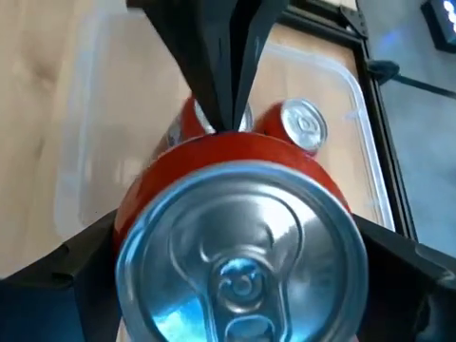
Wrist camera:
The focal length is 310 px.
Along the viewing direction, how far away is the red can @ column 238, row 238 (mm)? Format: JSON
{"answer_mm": 79}
